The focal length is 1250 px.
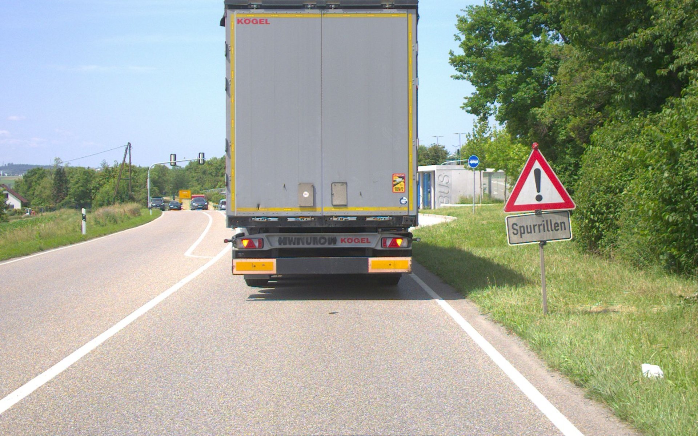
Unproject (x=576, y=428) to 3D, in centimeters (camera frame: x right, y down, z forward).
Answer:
(145, 135, 787)

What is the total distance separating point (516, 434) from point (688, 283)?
31.7 feet

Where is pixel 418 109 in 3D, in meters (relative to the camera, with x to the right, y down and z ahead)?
(0.90, -1.29, 15.60)

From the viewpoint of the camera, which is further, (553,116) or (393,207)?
(553,116)

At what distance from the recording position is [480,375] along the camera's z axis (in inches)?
396

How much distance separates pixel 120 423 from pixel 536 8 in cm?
3910

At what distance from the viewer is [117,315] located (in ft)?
48.3

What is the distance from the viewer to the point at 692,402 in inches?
321

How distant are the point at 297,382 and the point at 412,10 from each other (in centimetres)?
748

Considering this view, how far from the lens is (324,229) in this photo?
19.5 m

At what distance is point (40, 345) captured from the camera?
39.7 feet

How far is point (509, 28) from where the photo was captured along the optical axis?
4394 centimetres

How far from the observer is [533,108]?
145ft

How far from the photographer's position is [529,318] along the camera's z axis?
13459 millimetres

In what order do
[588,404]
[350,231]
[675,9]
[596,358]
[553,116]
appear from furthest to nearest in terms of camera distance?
[553,116]
[675,9]
[350,231]
[596,358]
[588,404]

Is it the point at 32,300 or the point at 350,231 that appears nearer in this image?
the point at 32,300

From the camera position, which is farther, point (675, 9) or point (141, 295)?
point (675, 9)

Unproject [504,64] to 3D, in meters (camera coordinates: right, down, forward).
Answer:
(5.51, -5.20, 43.58)

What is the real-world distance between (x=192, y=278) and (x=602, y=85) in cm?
1974

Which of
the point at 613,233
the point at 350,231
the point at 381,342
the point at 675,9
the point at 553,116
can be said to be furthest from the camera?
the point at 553,116

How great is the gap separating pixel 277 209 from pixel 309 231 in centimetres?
360

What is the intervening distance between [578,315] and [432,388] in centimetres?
471

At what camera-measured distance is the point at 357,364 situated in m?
10.6
